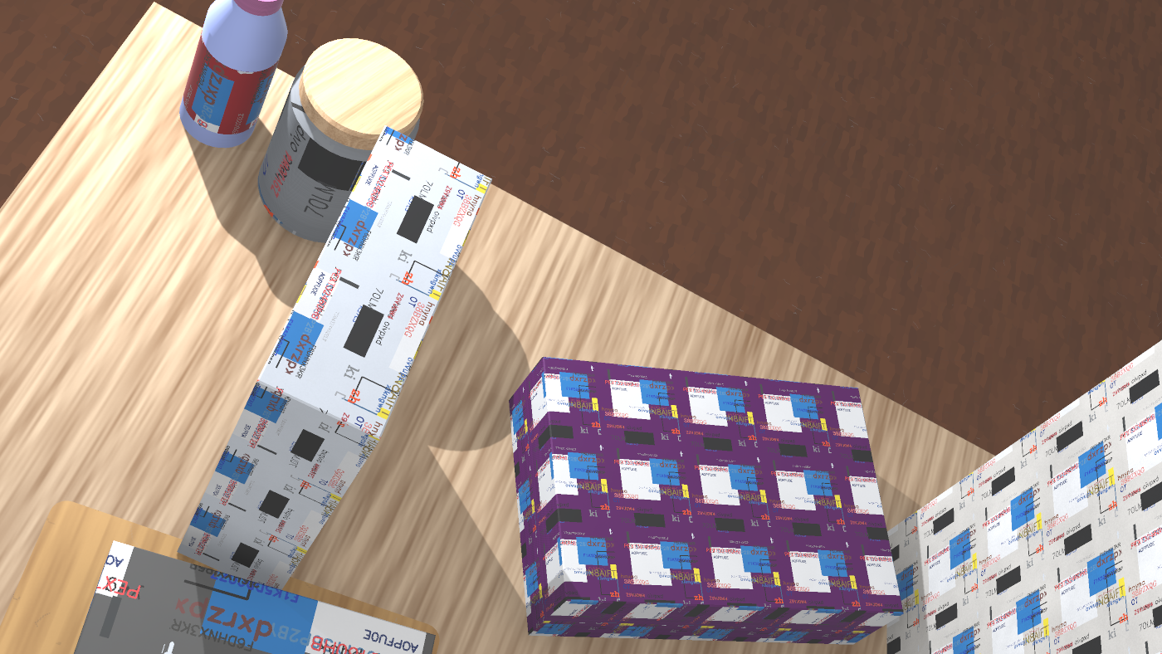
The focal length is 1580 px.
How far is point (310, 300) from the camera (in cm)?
72.3
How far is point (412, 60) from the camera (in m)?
2.088
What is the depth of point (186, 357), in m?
0.919
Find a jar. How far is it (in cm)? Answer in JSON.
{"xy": [334, 131], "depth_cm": 89.7}
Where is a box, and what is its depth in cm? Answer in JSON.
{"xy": [337, 362], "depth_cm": 71.2}
